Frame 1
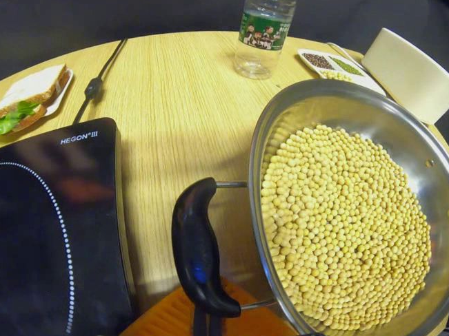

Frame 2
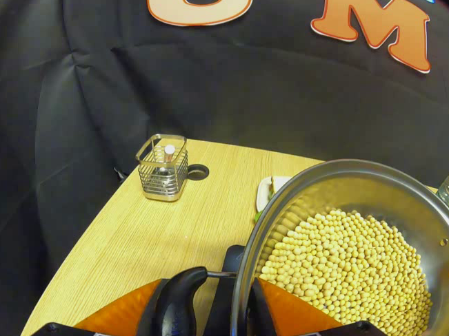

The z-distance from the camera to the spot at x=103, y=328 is 0.061 metres.
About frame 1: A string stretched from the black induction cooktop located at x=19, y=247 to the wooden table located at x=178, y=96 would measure 0.212 metres.
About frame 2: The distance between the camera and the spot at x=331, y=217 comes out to 0.192 metres.
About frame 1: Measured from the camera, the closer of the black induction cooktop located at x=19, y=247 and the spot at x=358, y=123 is the black induction cooktop located at x=19, y=247.
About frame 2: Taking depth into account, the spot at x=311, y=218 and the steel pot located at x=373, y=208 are 0.083 metres apart.
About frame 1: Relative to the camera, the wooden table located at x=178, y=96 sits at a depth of 0.221 metres.
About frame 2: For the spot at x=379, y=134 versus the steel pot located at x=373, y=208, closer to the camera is the steel pot located at x=373, y=208.
